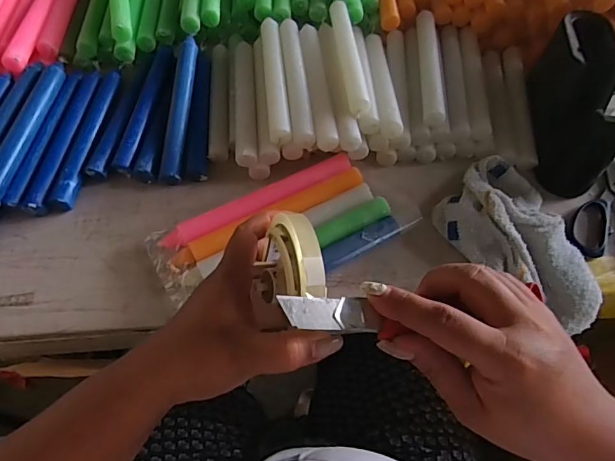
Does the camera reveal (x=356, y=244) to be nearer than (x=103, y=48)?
Yes

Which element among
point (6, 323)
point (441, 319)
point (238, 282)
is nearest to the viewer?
point (441, 319)

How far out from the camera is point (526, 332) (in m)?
0.220

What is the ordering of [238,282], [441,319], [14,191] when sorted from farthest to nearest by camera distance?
[14,191], [238,282], [441,319]

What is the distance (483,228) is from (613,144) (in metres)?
0.160

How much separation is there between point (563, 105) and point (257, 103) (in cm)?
33.0

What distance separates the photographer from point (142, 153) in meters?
0.467

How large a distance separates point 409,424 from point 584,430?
0.884 ft

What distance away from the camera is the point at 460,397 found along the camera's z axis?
23.6 cm

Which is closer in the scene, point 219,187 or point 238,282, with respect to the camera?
point 238,282

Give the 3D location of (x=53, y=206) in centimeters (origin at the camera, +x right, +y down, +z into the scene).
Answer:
(-25.5, -2.4, 44.1)

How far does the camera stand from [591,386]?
231 mm

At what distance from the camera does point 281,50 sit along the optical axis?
1.672 feet

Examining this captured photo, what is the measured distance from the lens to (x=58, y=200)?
436 mm

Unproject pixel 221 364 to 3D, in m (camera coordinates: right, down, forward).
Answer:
(-0.046, 0.072, 0.236)

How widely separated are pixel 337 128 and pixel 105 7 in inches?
14.49

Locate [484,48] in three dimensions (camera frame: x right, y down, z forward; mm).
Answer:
(242, -249, 594)

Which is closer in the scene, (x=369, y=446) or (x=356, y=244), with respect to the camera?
(x=356, y=244)

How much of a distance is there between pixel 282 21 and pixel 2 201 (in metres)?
0.371

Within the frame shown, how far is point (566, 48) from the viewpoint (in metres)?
0.464

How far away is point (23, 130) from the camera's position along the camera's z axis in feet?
1.519

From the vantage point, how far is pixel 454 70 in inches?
21.07

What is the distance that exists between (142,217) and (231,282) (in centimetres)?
22.5
